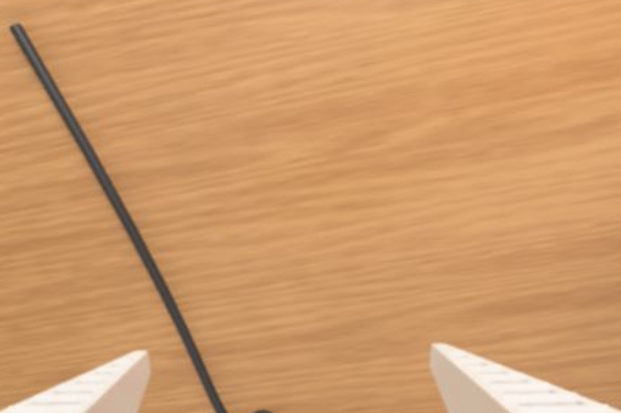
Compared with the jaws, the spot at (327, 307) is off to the right.
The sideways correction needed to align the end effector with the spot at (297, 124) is 0.6 cm right.
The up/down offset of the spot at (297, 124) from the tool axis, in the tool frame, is 7.7 cm up.
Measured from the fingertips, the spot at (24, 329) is 21.0 cm away.
